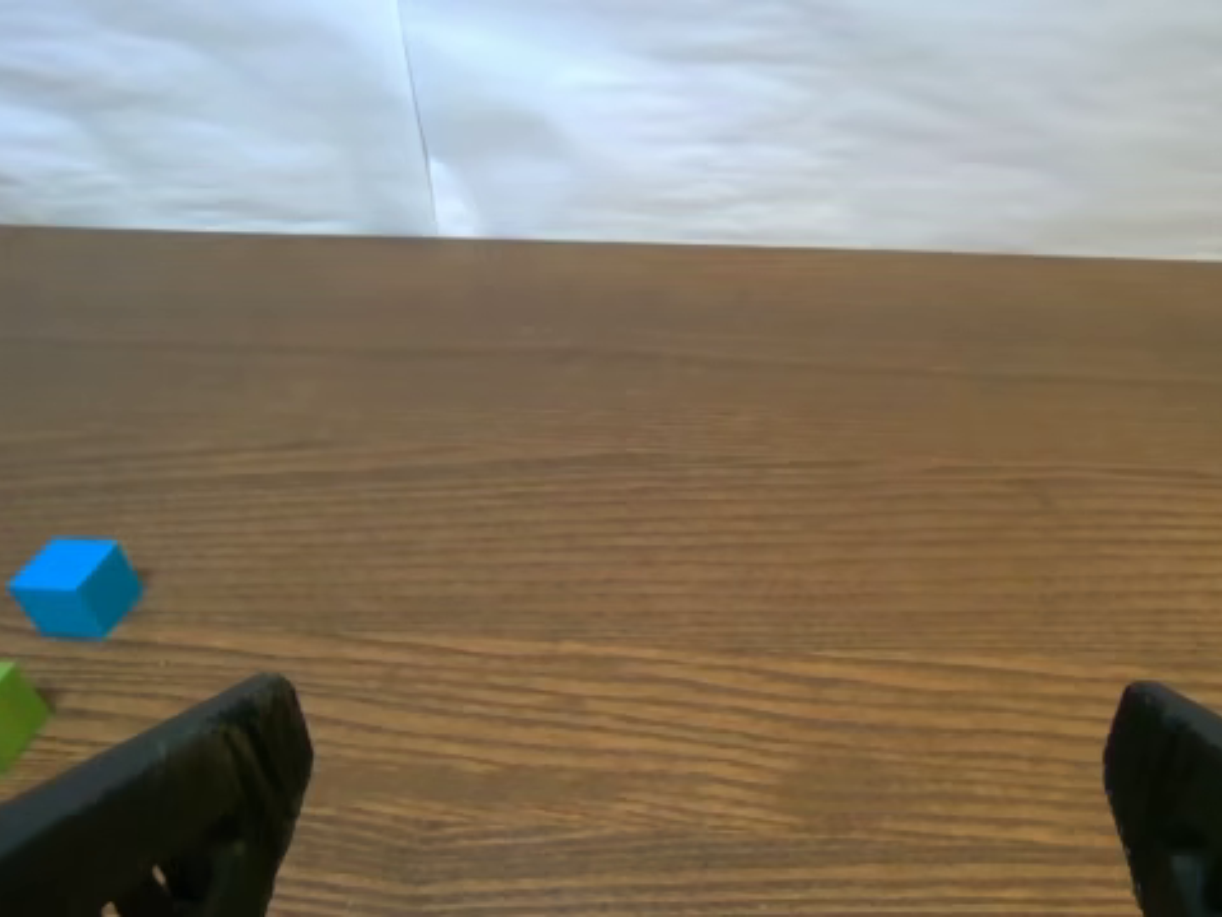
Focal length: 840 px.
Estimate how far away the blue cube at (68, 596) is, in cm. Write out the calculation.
Actual span ~ 4.0 cm
Edge pixels: (37, 628), (118, 547)
Span in pixels = sqrt((118 - 37)**2 + (628 - 547)**2) = 115 px
Distance = focal length * actual span / span in pixels = 840 * 4.0 / 115 = 29.2 cm
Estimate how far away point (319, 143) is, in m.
0.590
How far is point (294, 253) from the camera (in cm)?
59.8
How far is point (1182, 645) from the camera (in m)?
0.317
